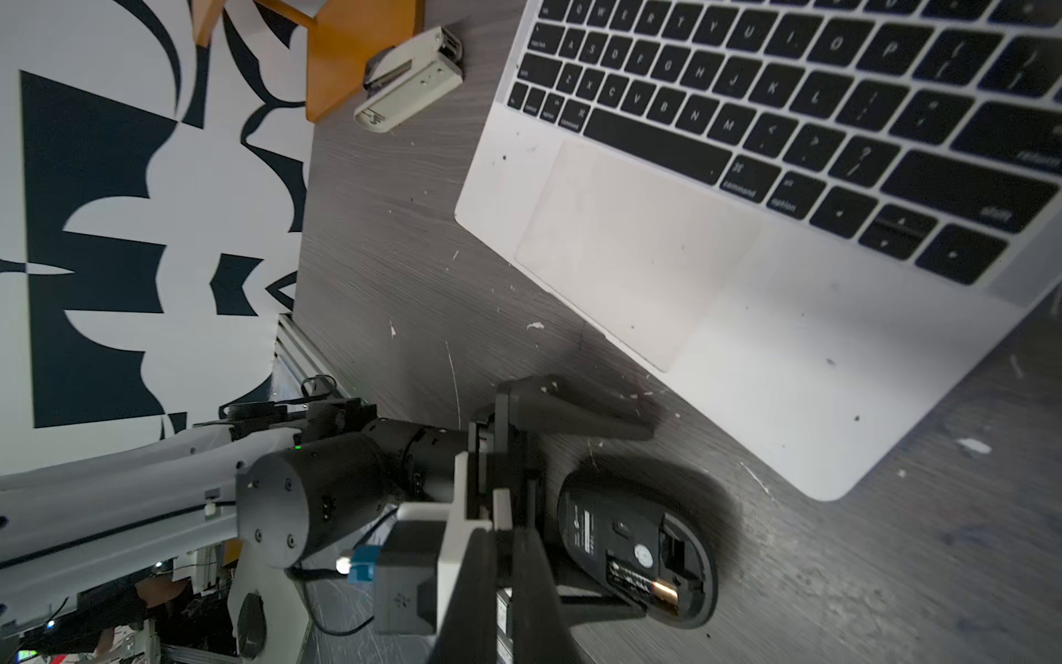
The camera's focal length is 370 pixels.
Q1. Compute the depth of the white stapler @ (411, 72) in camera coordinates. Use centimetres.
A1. approximately 33.9 cm

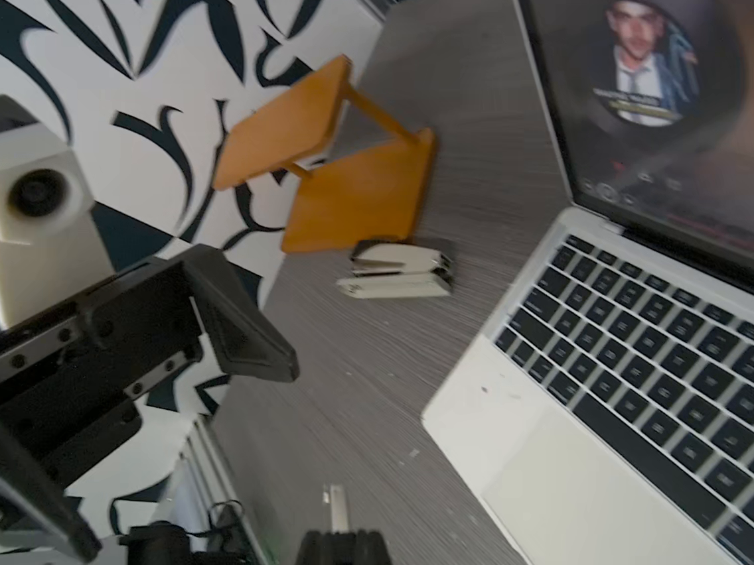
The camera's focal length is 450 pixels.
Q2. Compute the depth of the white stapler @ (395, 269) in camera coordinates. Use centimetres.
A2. approximately 47.0 cm

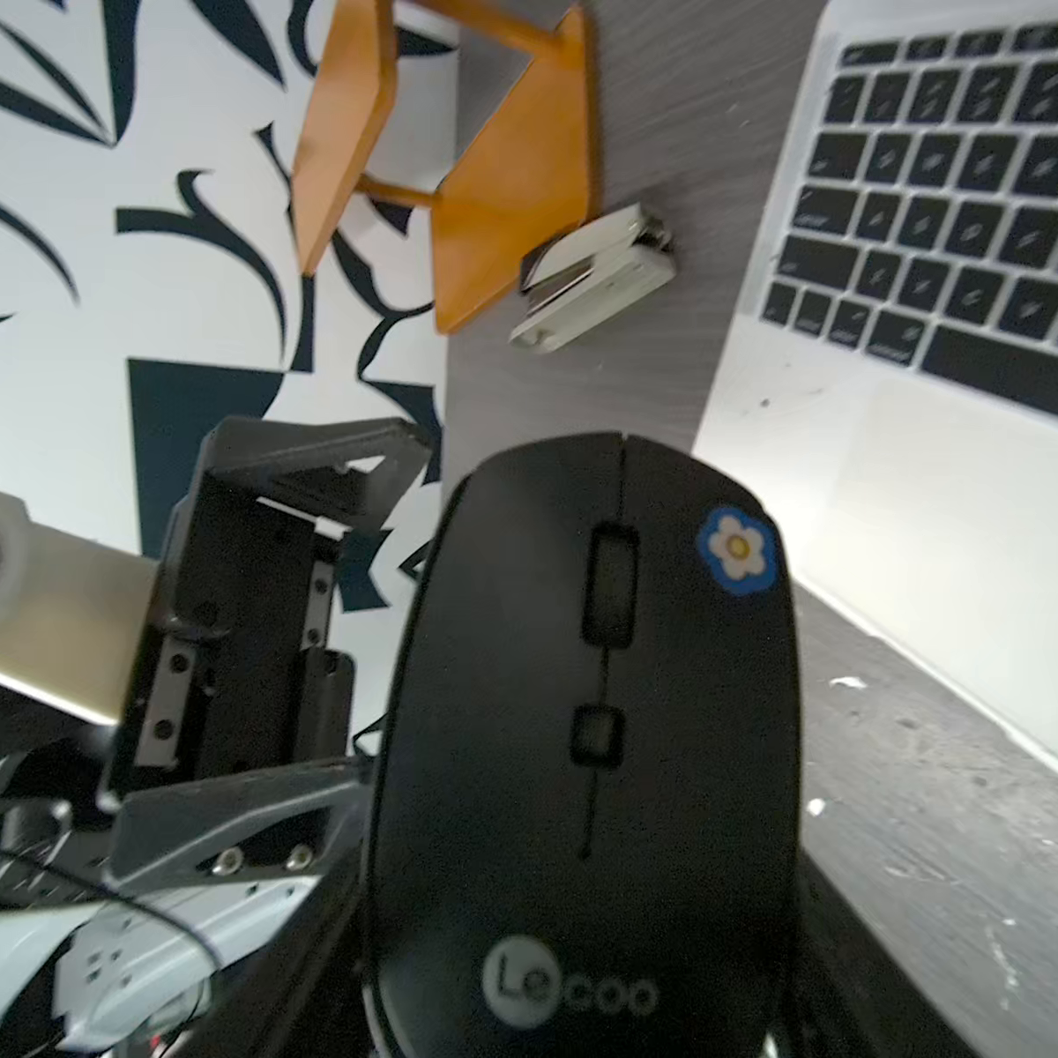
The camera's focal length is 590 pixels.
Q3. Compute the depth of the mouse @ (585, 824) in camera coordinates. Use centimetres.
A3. approximately 7.3 cm

